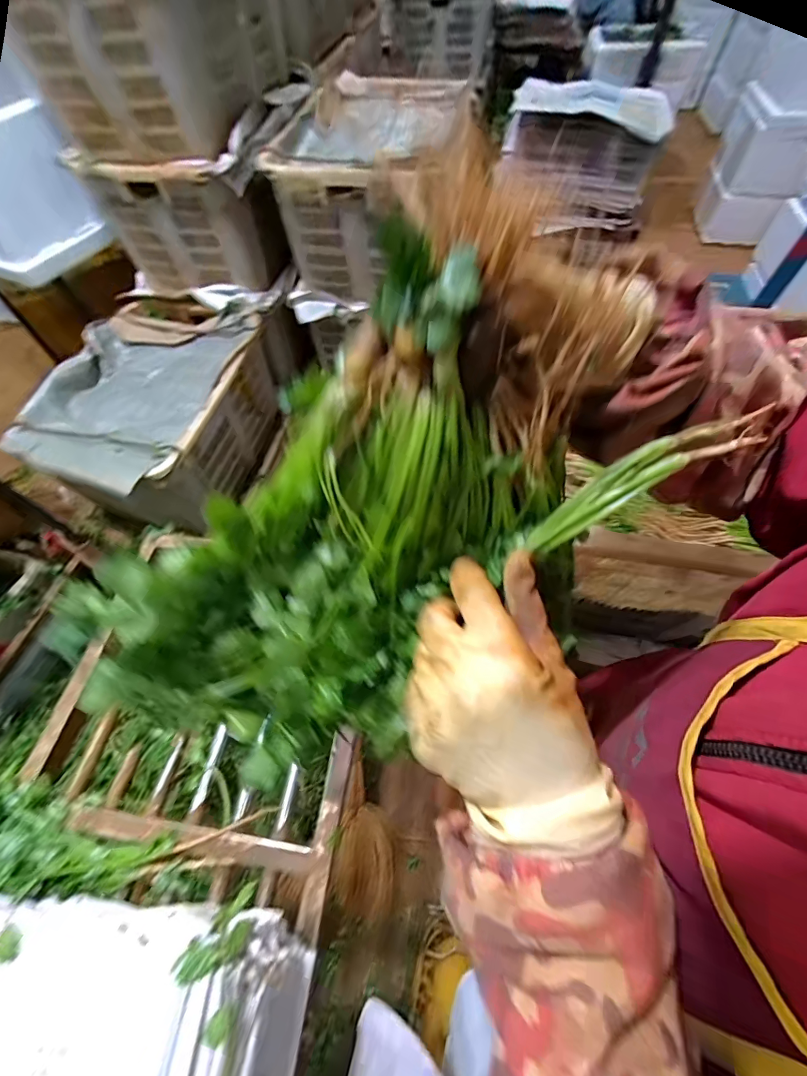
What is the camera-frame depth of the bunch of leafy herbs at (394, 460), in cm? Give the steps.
Edges: (503, 178), (83, 706)
Actual size across the view: about 37.2 cm
Size in the image = sqrt((503 - 83)^2 + (706 - 178)^2) = 675 px
Focal length: about 400 px
Distance from the camera = focal length * actual size / size in the image = 400 * 37.2 / 675 = 22.0 cm
